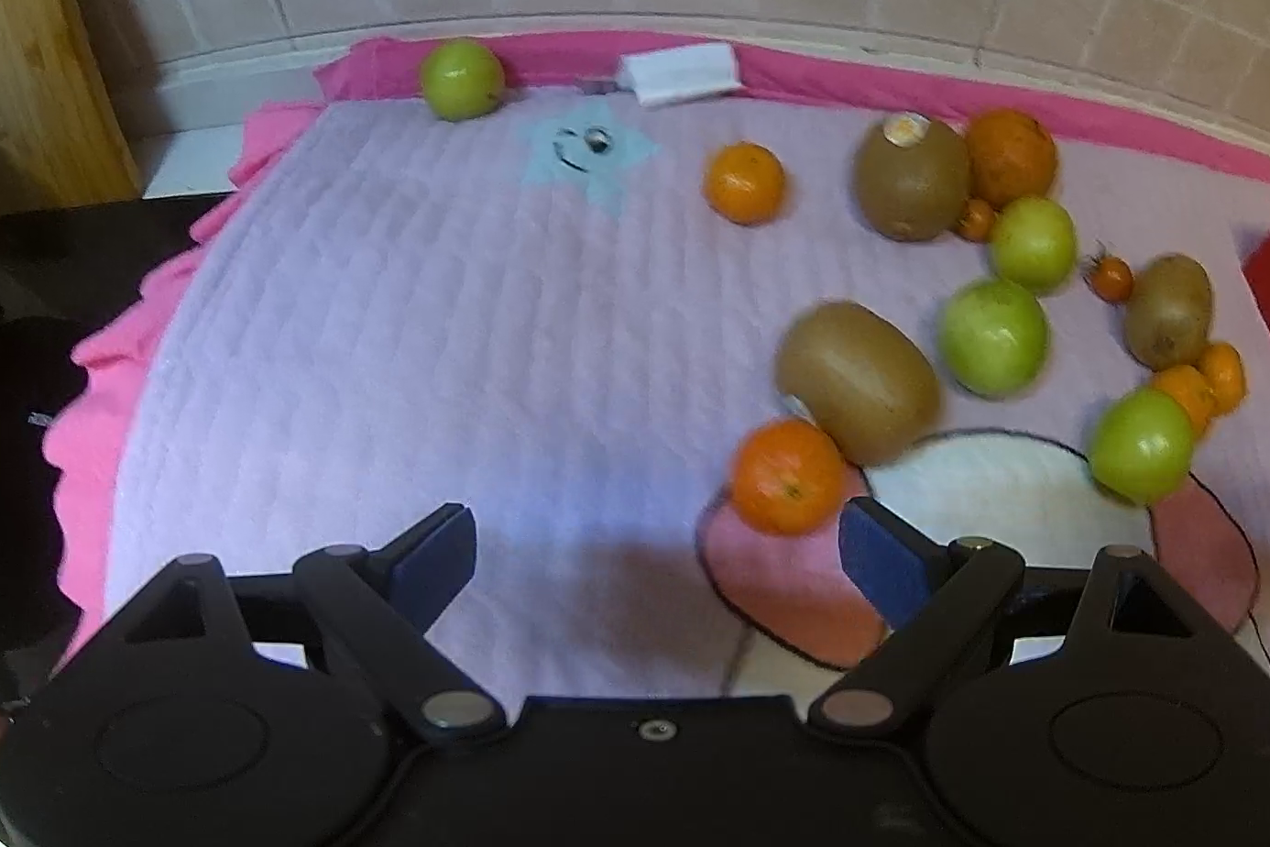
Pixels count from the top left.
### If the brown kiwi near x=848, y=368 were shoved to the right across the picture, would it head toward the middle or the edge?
The edge

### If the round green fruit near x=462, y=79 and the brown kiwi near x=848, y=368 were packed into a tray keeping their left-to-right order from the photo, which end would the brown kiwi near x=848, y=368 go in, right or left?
Right

